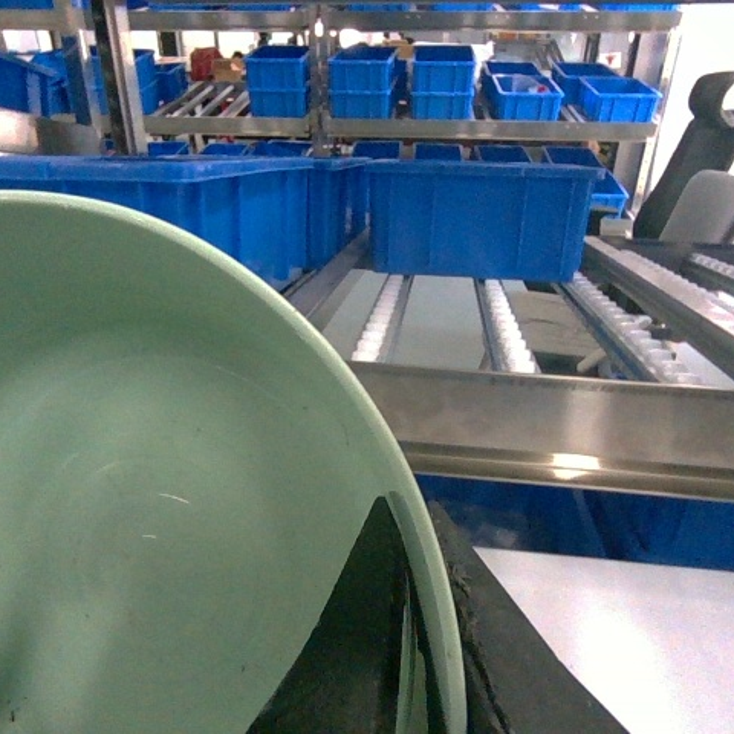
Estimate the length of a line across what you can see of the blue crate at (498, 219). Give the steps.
True size ≈ 32.1 cm
Edges: (368, 214), (587, 224)
Apparent size = √((587 - 368)² + (224 - 214)²) = 219 px
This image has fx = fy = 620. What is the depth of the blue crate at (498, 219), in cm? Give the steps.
Depth = focal length × true size / apparent size = 620 × 32.1 / 219 = 90.9 cm
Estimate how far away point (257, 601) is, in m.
0.11
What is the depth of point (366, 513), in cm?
9.5
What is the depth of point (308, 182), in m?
0.86
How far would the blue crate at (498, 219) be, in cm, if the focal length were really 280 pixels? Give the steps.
Depth = focal length × true size / apparent size = 280 × 32.1 / 219 = 41.0 cm
